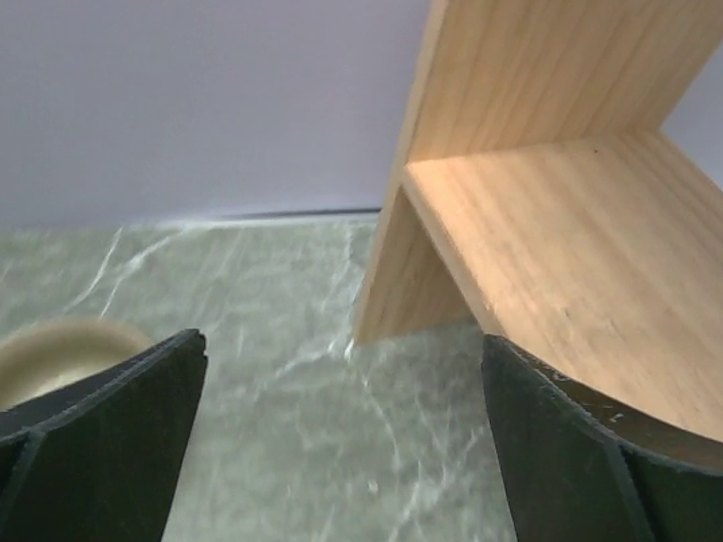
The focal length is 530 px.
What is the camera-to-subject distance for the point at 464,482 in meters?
0.41

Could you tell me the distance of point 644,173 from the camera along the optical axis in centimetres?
33.4

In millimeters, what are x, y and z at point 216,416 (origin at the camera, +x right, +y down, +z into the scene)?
(-116, 116, 417)

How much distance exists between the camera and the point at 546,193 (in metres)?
0.31

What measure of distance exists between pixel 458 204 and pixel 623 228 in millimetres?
98

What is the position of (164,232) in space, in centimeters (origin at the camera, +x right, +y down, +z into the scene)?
(-19.5, -3.8, 52.1)

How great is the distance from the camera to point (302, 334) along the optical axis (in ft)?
1.56

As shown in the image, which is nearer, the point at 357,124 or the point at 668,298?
the point at 668,298

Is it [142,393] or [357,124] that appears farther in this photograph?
[357,124]

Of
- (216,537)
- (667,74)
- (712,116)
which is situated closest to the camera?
(667,74)

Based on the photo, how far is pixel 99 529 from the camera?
9.1 centimetres

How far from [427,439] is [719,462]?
0.39 meters

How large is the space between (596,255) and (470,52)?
0.13 meters

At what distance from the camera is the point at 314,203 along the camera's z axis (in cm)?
56.4

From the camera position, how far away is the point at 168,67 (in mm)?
409

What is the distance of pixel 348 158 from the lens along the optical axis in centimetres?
52.1

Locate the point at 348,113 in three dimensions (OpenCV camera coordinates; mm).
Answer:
(-12, -142, 477)

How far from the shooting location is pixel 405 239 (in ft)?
1.21

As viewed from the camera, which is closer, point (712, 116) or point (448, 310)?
point (448, 310)

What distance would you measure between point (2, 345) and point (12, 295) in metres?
0.11

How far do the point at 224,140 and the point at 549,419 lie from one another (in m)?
0.43

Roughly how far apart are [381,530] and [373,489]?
30mm

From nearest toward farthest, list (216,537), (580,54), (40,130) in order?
(580,54) < (216,537) < (40,130)
